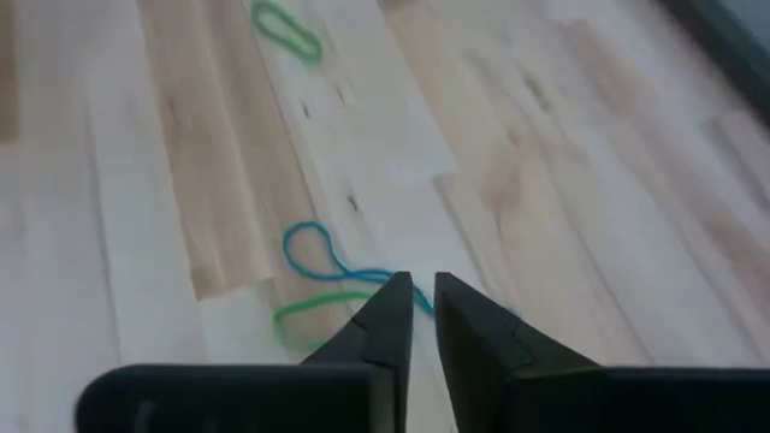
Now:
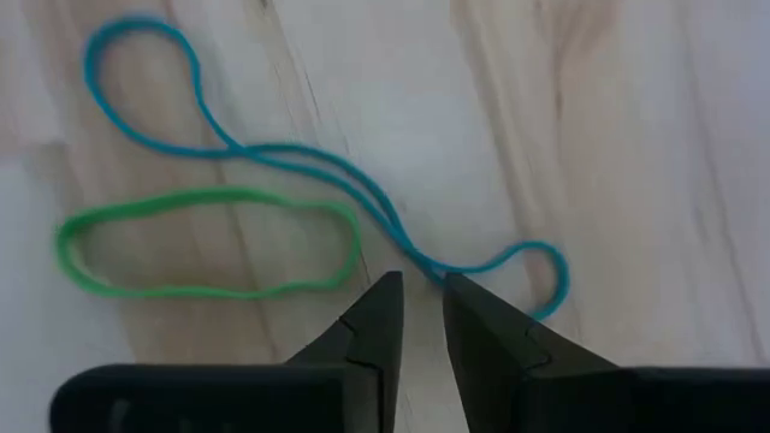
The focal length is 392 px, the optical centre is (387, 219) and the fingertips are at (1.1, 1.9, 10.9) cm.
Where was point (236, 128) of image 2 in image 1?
[348, 264]
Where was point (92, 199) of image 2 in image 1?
[284, 302]
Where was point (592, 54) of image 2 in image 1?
[514, 214]
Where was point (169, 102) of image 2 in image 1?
[318, 256]
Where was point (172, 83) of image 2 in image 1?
[319, 247]
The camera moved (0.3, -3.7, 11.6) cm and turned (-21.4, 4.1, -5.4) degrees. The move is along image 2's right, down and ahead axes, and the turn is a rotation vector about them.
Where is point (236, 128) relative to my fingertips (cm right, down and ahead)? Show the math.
Match in image 1: (348, 264)
Lens distortion: small
Without the rotation = (348, 264) rotated by (21.4, -4.1, 5.4) degrees = (320, 109)
Shift in x = 320 − 236 = 84 px
Pixels from centre = 320 − 387 = -67 px
Depth = (focal length × move right − pixels from centre × move ahead) ÷ shift = (392 × 0.3 − (-67) × 11.6) ÷ 84 = (117.6 − (-777.2)) ÷ 84 = 894.8 ÷ 84 = 10.7 cm
Right of the camera = (x − centre x) × depth ÷ focal length = (236 − 387) × 10.7 ÷ 392 = -4.1 cm
Down from the camera = (y − centre y) × depth ÷ focal length = (128 − 219) × 10.7 ÷ 392 = -2.5 cm
Offset = (right, down, depth) − fingertips = (-4.1, -2.5, 10.7) − (1.1, 1.9, 10.9) = (-5.2, -4.4, -0.2) cm
If I closed now, would that point be between the fingertips? no
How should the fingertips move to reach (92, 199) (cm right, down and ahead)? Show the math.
Match in image 1: (284, 302)
Lens distortion: small
Without the rotation = (284, 302) rotated by (21.4, -4.1, 5.4) degrees = (253, 142)
Shift in x = 253 − 92 = 161 px
Pixels from centre = 253 − 387 = -134 px
Depth = (focal length × move right − pixels from centre × move ahead) ÷ shift = (392 × 0.3 − (-134) × 11.6) ÷ 161 = (117.6 − (-1554.4)) ÷ 161 = 1672 ÷ 161 = 10.4 cm
Right of the camera = (x − centre x) × depth ÷ focal length = (92 − 387) × 10.4 ÷ 392 = -7.8 cm
Down from the camera = (y − centre y) × depth ÷ focal length = (199 − 219) × 10.4 ÷ 392 = -0.5 cm
Offset = (right, down, depth) − fingertips = (-7.8, -0.5, 10.4) − (1.1, 1.9, 10.9) = (-8.9, -2.4, -0.5) cm
If I closed now, would that point be between the fingertips? no
